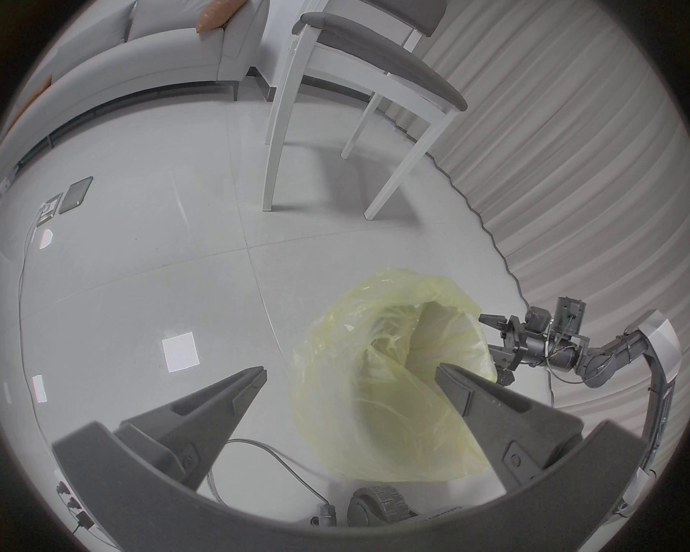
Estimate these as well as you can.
What distance separates the spot at pixel <491, 256> from the camera? I need it in inches. 40.4
What distance separates the spot at pixel <310, 192> from the camera? I need it in inches. 22.2
What distance separates the spot at pixel <434, 176> from the camera? I need it in inches. 46.3
What distance separates the spot at pixel <492, 225> from the camera? I need it in inches. 43.6
What distance separates the spot at pixel <217, 238> from the camera? I need it in inches. 14.9
What distance separates the spot at pixel <355, 137> from the camera? I need it in inches. 26.2
Please verify whether the lens is less than 40 inches from the spot at pixel <247, 272>. Yes or no? Yes
